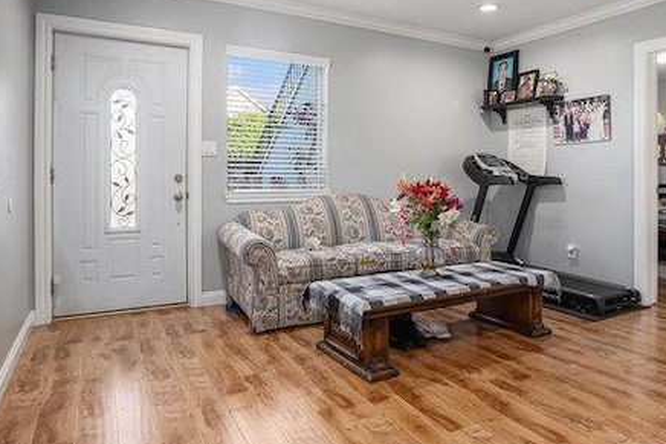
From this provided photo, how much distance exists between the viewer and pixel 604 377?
2524mm

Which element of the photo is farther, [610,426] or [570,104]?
[570,104]

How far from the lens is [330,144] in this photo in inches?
178

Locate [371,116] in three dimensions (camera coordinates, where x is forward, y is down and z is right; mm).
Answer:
(4673, -1039, 392)

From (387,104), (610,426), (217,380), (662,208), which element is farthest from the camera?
(662,208)

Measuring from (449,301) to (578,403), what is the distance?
0.83m

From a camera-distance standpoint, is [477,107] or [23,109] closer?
[23,109]

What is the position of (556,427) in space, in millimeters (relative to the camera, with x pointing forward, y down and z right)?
(2044, 870, 954)

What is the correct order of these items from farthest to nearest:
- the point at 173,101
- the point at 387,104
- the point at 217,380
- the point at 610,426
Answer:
the point at 387,104 > the point at 173,101 > the point at 217,380 > the point at 610,426

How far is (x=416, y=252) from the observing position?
3912 mm

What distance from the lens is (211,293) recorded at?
4.16 m

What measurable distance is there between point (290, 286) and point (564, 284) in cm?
235

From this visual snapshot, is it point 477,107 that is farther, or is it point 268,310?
point 477,107

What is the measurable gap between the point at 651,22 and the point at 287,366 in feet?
12.7

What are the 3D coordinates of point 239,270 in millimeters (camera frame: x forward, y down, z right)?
(3737, 350, -677)

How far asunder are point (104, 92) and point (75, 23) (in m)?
0.51

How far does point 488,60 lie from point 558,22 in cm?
98

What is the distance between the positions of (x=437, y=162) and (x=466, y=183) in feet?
1.46

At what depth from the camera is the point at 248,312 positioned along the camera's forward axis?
11.5 ft

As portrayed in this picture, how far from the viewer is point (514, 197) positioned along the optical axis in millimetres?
5151

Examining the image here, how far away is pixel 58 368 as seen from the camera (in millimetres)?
2901

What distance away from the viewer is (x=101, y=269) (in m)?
3.91

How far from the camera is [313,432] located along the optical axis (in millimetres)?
2111
